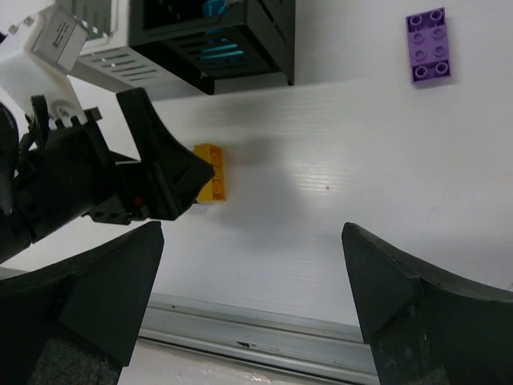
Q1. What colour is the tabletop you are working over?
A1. White

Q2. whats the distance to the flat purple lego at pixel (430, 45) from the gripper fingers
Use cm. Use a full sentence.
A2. The flat purple lego at pixel (430, 45) sits 24.9 cm from the gripper's fingertips.

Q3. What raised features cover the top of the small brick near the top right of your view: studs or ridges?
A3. Studs

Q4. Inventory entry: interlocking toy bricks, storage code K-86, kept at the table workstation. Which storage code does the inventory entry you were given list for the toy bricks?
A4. The storage code listed for the toy bricks is K-86.

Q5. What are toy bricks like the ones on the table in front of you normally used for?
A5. Building toy models

